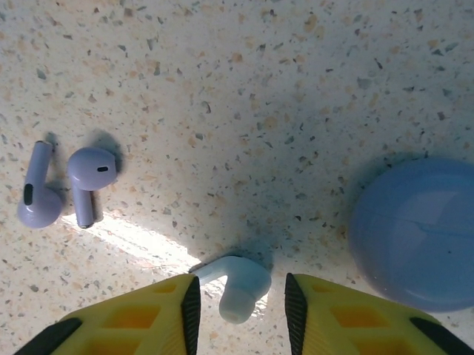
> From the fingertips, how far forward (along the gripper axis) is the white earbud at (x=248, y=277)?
It's 10 millimeters.
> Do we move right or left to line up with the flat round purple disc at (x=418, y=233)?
The flat round purple disc at (x=418, y=233)? right.
